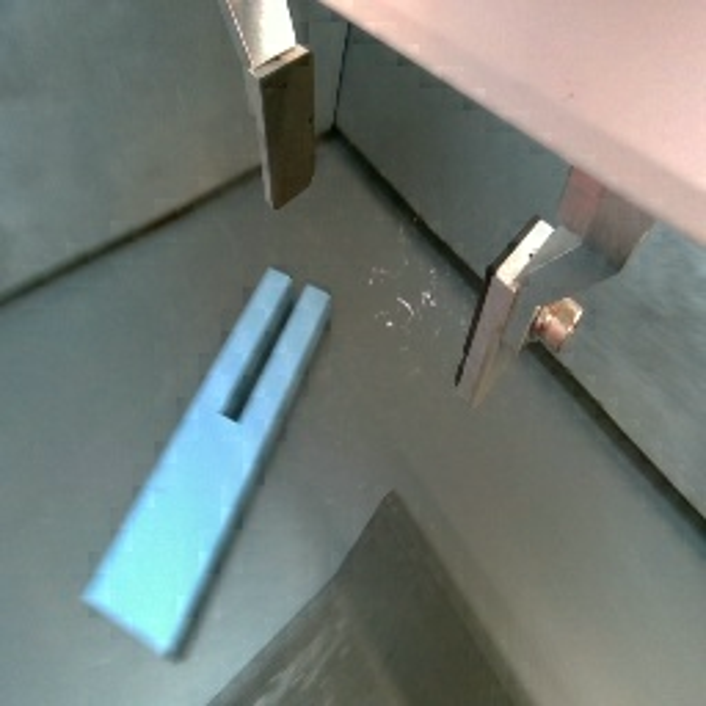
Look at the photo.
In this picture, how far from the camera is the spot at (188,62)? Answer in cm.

Roughly 27.9 centimetres.

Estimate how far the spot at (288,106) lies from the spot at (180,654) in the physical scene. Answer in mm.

Roughly 162 millimetres.

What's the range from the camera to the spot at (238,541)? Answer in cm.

Roughly 19.5 centimetres.

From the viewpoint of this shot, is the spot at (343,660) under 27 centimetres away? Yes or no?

Yes.

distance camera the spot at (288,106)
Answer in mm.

Roughly 131 millimetres.

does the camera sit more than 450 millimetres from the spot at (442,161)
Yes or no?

No.

